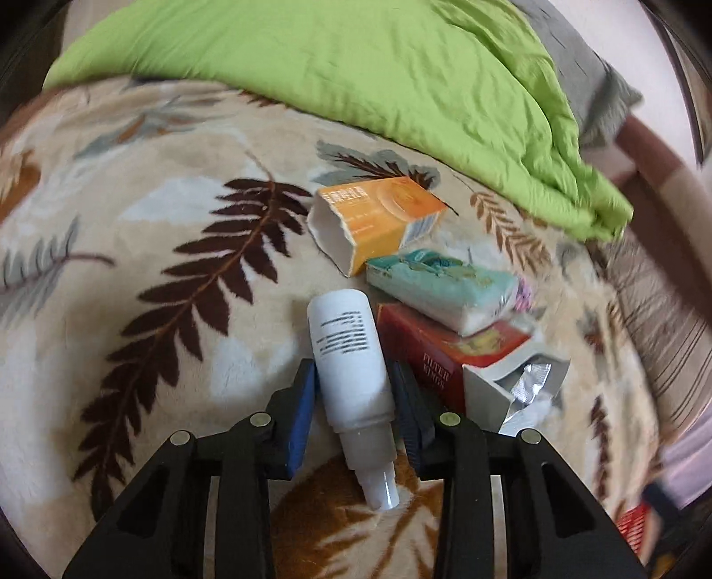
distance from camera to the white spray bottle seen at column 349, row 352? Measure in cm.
The camera is 10.3 cm from the white spray bottle seen at column 349, row 352.

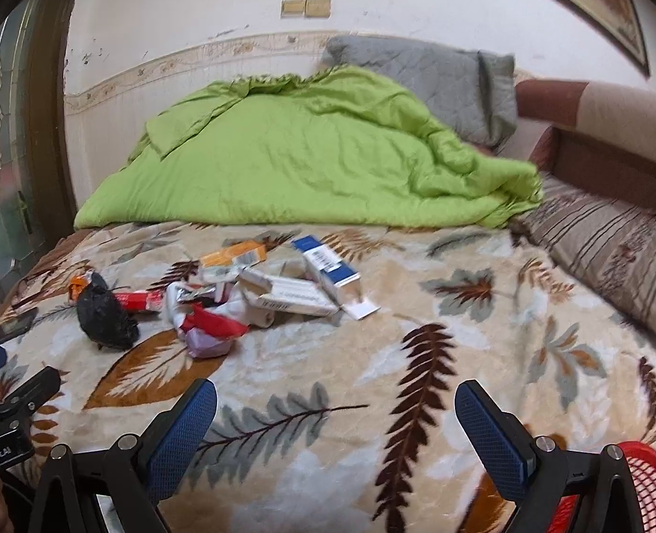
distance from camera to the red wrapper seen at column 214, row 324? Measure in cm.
The camera is 23.9 cm from the red wrapper seen at column 214, row 324.

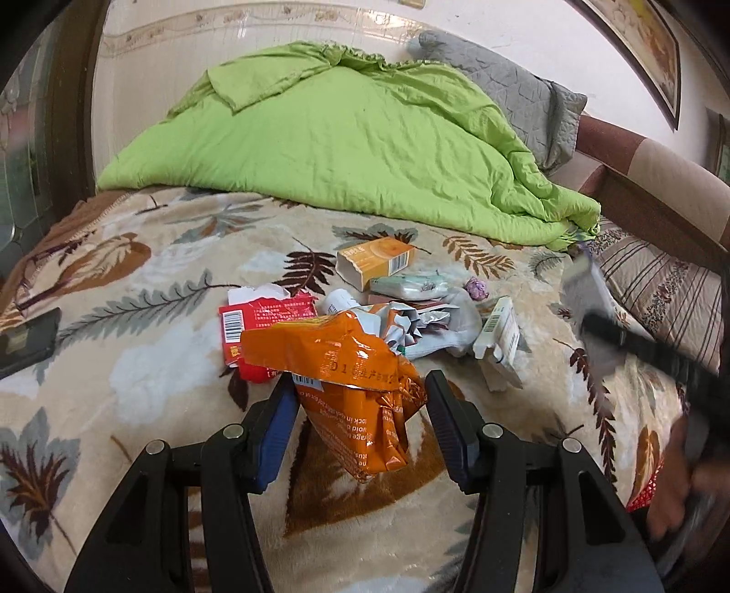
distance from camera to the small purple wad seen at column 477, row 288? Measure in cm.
The camera is 34.4 cm from the small purple wad seen at column 477, row 288.

